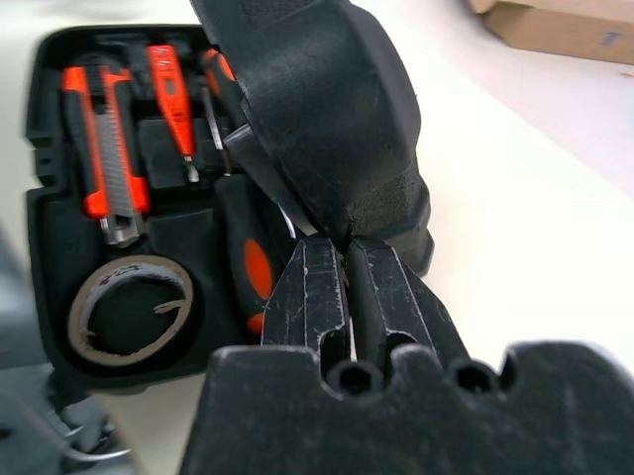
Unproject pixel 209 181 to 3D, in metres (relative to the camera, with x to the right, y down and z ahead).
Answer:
(-0.052, -0.028, 0.198)

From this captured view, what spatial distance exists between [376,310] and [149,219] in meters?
0.148

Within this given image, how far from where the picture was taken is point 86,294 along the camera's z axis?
0.163 meters

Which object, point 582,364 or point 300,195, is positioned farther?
point 300,195

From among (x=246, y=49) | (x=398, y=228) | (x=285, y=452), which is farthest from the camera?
(x=398, y=228)

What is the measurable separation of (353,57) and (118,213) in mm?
142

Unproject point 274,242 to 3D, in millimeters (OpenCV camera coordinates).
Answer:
(-18, 3, 185)

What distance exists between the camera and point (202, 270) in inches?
6.70

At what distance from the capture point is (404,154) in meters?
0.096

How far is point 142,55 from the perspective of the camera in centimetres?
23.2

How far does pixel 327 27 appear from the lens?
0.089 meters

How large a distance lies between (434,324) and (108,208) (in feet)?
0.558

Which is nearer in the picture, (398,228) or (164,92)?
(398,228)

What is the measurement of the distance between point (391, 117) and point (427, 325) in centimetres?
5.1

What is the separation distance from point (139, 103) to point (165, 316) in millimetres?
124

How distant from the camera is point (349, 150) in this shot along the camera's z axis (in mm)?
92

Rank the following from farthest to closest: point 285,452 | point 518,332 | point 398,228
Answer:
point 518,332 → point 398,228 → point 285,452

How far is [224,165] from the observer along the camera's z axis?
0.201 metres

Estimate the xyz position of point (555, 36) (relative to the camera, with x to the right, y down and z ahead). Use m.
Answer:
(0.231, -0.193, 0.372)

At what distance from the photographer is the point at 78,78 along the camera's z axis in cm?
21.3

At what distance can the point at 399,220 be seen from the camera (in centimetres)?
12.4

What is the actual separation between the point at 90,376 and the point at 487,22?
43.1cm
